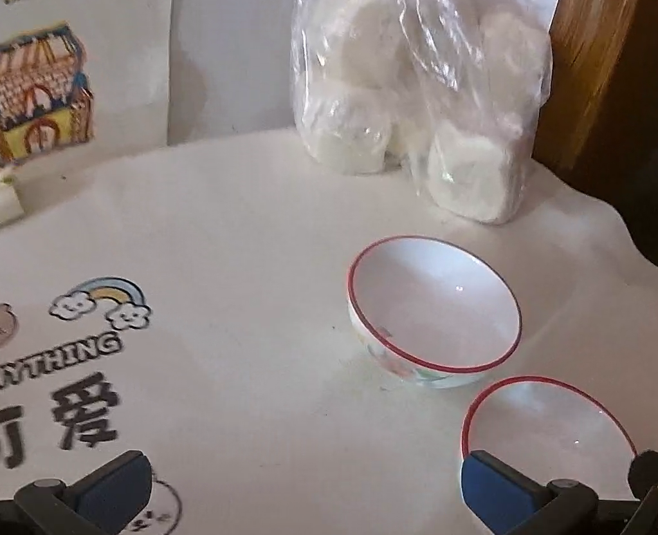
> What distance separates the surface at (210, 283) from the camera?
~0.260 m.
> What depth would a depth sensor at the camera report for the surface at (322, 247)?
~0.297 m.
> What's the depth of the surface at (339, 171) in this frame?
~0.361 m.
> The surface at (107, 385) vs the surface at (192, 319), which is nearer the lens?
The surface at (107, 385).
